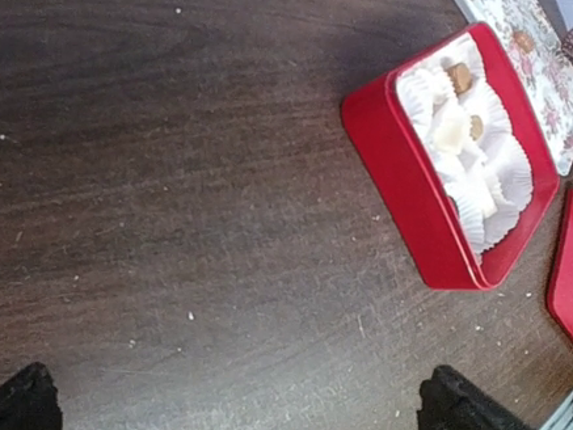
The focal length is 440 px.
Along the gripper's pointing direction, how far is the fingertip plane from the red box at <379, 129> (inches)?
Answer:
8.7in ahead.
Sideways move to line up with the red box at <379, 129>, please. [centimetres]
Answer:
For the red box at <379, 129>: 9.8cm to the right.
